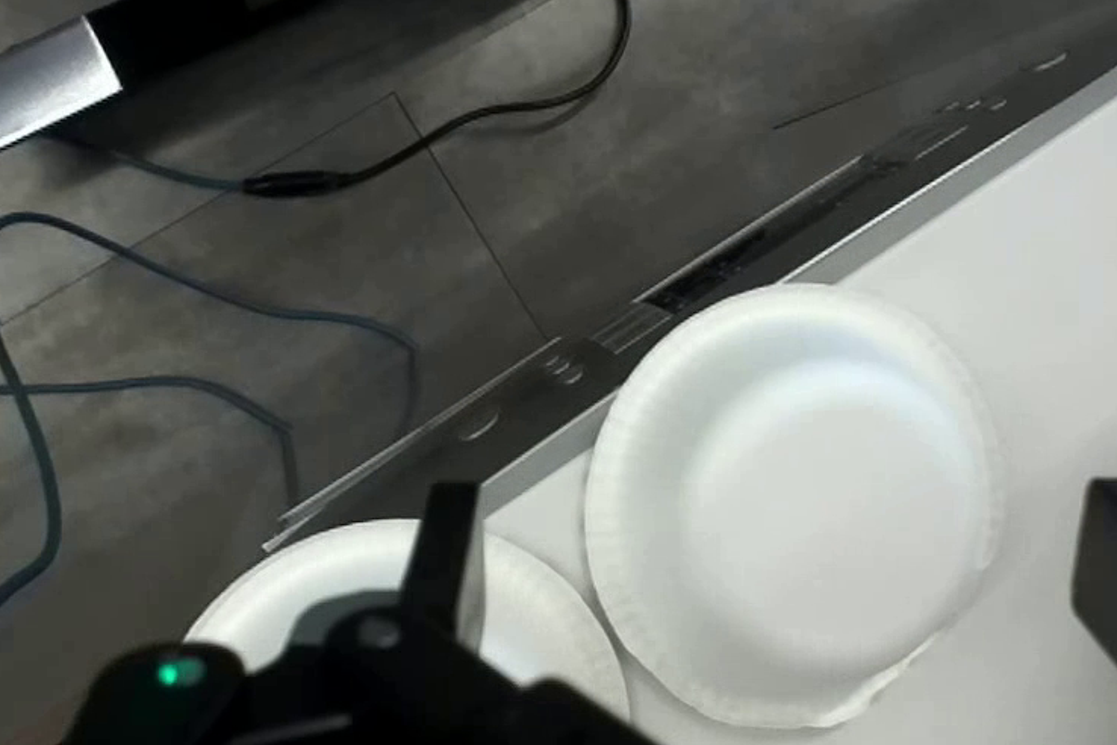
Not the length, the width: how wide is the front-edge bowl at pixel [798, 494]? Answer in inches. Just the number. 5.8
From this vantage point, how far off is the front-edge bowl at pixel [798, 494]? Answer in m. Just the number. 0.343
